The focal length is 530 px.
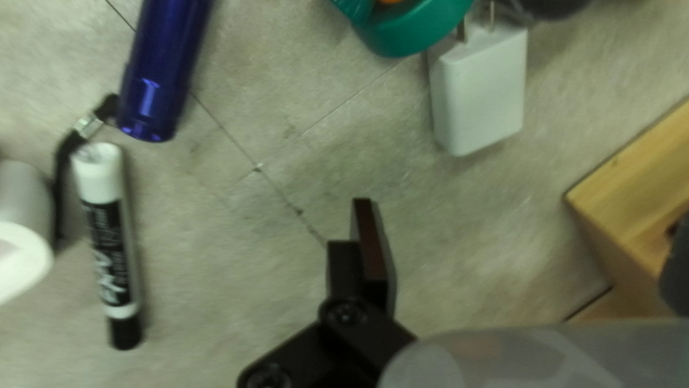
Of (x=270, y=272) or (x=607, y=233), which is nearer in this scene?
(x=270, y=272)

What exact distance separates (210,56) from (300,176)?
0.256 ft

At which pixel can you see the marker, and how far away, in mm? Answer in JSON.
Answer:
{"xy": [113, 255], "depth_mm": 226}

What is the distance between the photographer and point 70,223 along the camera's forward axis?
22.8 cm

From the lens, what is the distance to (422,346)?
0.267 ft

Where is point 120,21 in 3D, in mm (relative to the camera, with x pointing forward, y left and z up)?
(188, 82, 63)

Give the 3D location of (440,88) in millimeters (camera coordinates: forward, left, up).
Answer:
(243, -43, 47)

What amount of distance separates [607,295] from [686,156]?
17.3 centimetres

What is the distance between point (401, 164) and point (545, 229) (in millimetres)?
144

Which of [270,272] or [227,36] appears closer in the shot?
[227,36]

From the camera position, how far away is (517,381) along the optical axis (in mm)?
75

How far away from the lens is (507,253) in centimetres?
37.5

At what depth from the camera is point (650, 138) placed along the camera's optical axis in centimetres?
34.2

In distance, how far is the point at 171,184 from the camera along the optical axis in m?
0.237

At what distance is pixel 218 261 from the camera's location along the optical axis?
0.276m

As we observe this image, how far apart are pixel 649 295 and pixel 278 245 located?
0.232 meters

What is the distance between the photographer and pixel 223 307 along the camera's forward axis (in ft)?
0.982

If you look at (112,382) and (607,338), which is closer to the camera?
(607,338)
